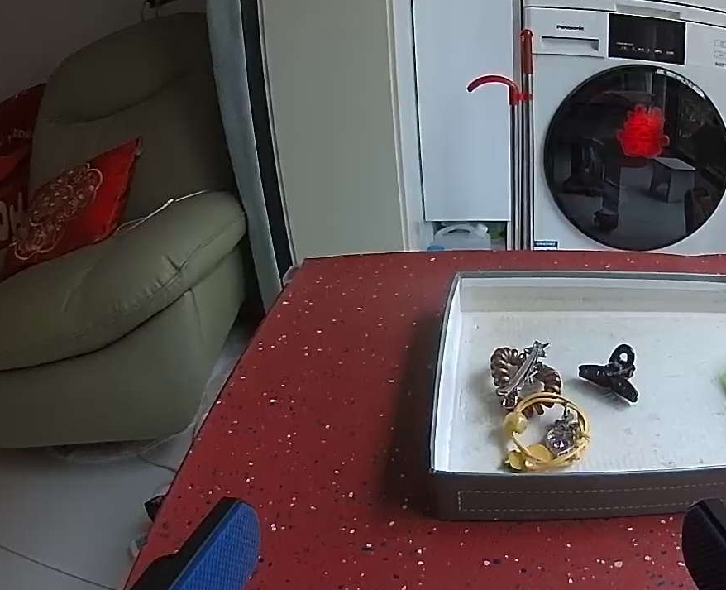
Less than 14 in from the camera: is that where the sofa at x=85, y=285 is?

No

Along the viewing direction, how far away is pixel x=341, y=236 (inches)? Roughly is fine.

43 in

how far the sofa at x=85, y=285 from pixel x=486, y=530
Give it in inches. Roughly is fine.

35 in

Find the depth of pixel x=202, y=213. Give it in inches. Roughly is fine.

40 in

